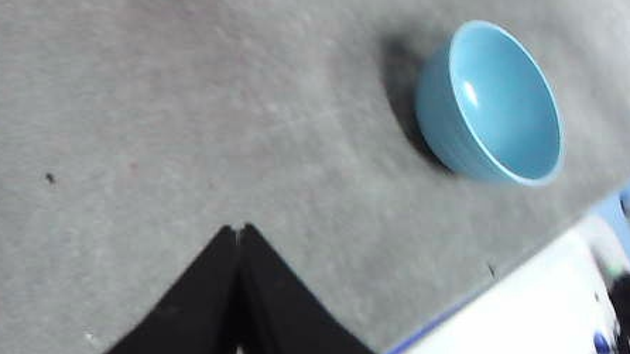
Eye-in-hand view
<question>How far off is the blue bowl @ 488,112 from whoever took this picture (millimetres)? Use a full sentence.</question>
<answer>The blue bowl @ 488,112 sits 506mm from the camera.</answer>
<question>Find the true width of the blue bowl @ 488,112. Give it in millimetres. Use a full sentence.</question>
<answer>Edge to edge, the blue bowl @ 488,112 spans 117mm.</answer>
